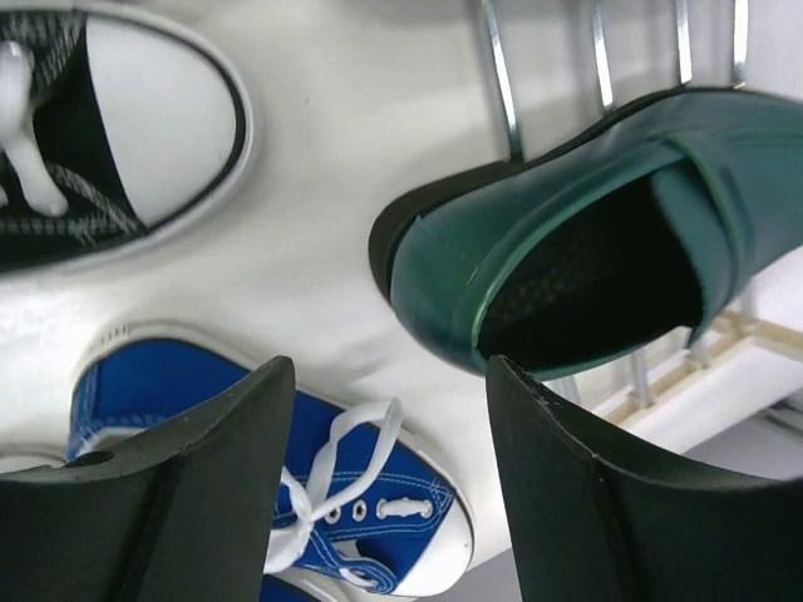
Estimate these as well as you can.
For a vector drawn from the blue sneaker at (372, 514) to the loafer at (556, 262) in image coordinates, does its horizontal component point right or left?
Right.
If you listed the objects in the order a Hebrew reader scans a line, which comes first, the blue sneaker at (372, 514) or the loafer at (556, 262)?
The loafer.
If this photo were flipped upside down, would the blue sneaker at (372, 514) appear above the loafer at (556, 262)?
Yes.
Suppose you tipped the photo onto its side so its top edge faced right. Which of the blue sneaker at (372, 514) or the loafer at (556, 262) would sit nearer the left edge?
The blue sneaker.
